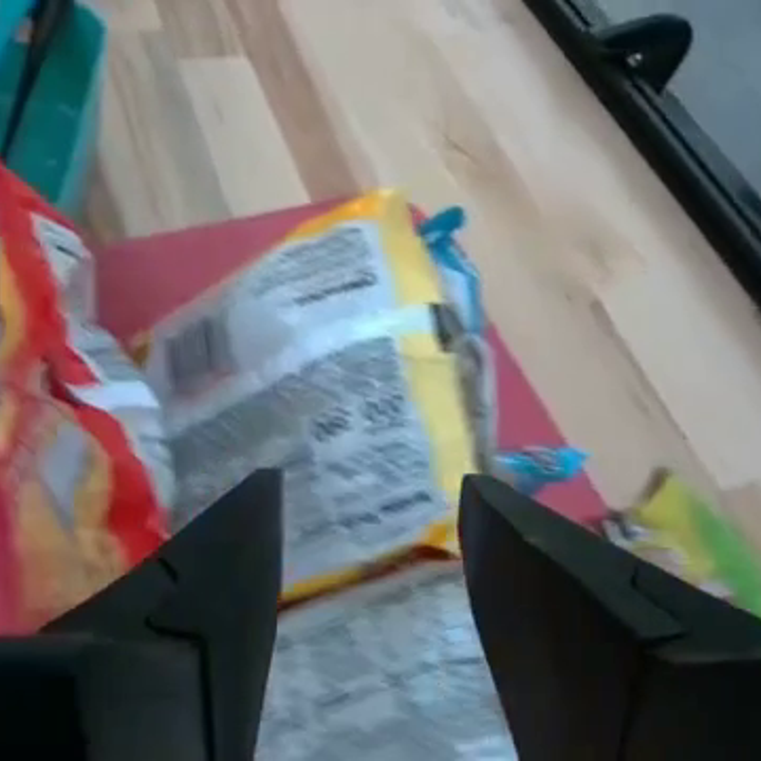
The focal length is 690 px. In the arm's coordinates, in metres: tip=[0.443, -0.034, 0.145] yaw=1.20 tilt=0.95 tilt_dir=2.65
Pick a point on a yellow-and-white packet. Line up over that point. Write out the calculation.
Yellow-and-white packet: pixel (322, 392)
Spot straight below the gripper: (293, 641)
Gap right in the image ≈ 0.003 m
Gap up in the image ≈ 0.060 m
Image right, in the arm's axes = (cos(yaw), sin(yaw)) = (cos(1.20), sin(1.20)) = (0.362, 0.932)
Image up, in the arm's axes = (-sin(yaw), cos(yaw)) = (-0.932, 0.362)
Move = gap right · image right + gap up · image up = 0.003 · (0.362, 0.932) + 0.060 · (-0.932, 0.362) = (-0.055, 0.025) m
Target = tip + move = (0.443, -0.034) + (-0.055, 0.025) = (0.388, -0.009) m
Distance to move = √((-0.055)² + 0.025²) = 0.060 m
Lined up before the move (within 0.02 m)? 0.060 ≥ 0.02, so no
